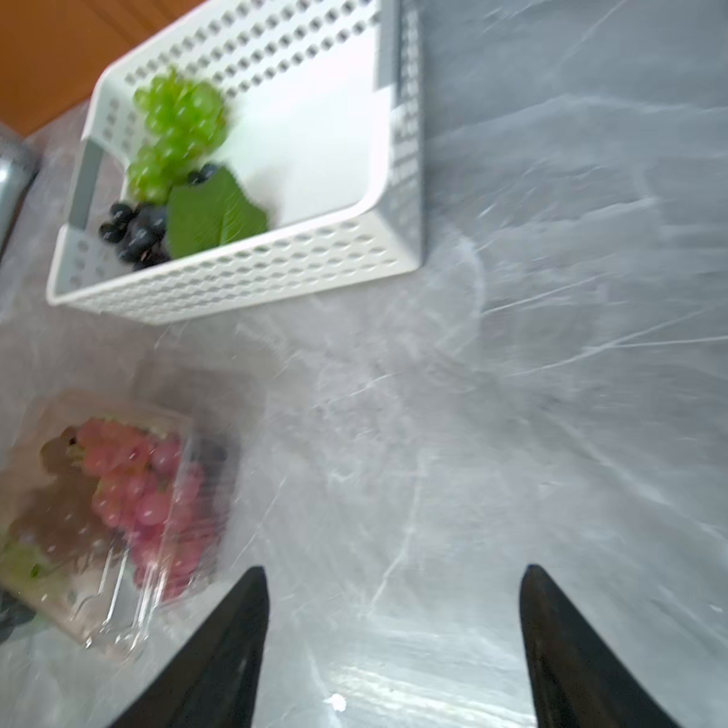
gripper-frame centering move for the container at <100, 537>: Left by 19.7 centimetres and down by 13.6 centimetres
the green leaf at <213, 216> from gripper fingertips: 27.3 centimetres
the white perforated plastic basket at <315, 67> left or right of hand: Left
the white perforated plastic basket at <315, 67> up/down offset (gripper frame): Up by 13.8 centimetres
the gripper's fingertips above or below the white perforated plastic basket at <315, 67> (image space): Below
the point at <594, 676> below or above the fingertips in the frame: Below
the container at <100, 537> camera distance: 27.3 centimetres
